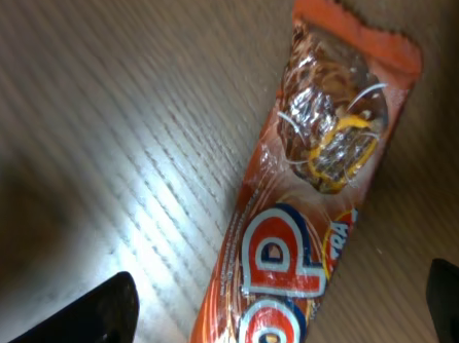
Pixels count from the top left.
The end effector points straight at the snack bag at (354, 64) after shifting 27 millimeters to the right and 59 millimeters up.
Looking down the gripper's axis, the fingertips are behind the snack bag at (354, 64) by 44 millimeters.
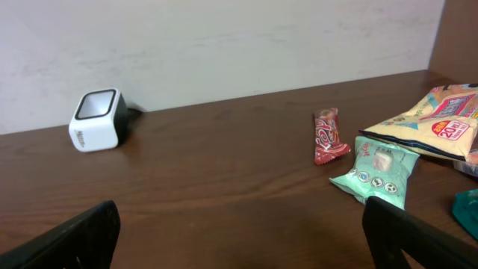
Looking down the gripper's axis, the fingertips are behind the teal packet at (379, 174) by 175 millimeters.
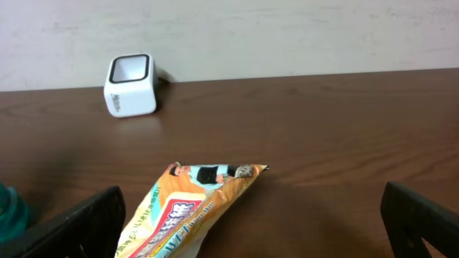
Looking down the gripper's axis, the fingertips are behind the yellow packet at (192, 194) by 124 millimeters.
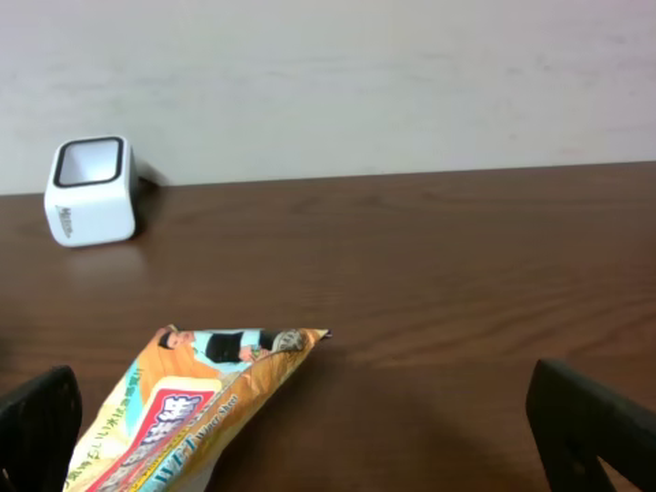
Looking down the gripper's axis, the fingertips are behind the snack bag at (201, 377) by 126 millimeters.
